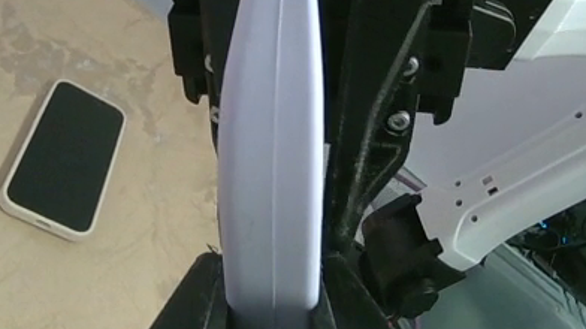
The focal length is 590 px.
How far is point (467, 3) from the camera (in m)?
0.190
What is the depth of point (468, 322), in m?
0.723
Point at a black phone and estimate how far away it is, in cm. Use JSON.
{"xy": [56, 184], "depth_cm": 45.9}
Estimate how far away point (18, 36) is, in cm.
55.4
